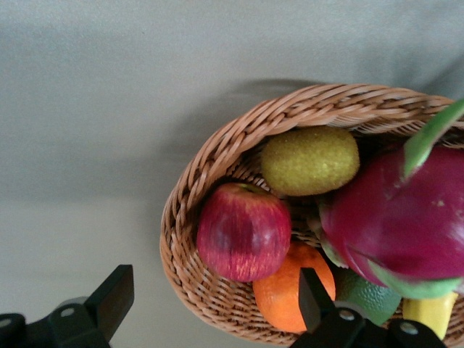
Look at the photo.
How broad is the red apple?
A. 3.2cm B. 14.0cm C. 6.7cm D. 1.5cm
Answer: C
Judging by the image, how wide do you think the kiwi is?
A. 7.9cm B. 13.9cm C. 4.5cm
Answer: C
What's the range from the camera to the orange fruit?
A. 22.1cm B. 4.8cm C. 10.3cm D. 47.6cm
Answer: A
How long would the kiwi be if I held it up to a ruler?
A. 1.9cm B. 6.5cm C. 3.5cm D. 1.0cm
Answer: B
